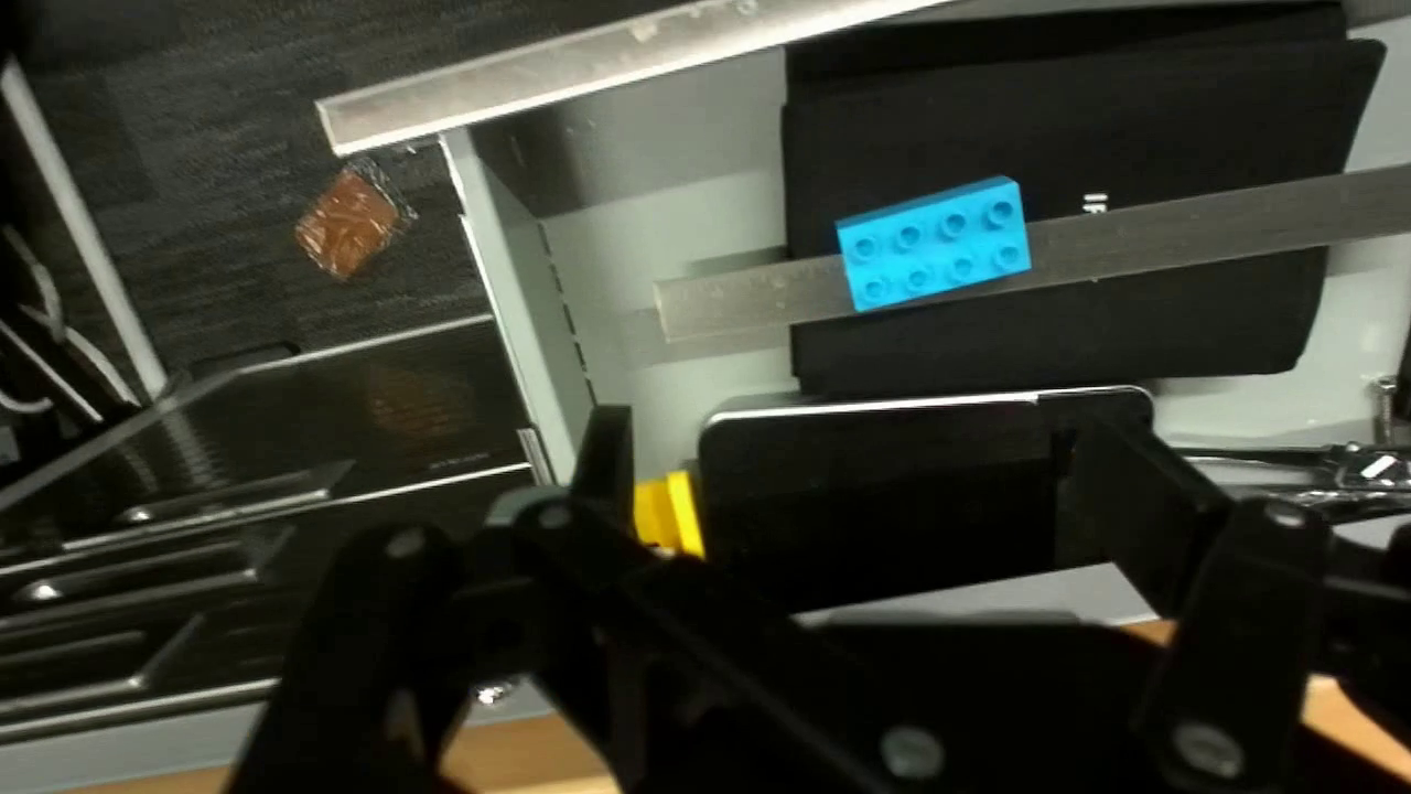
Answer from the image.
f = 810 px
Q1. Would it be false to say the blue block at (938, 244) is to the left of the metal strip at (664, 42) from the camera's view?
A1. Yes

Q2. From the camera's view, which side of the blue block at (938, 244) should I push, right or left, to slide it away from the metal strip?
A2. Left

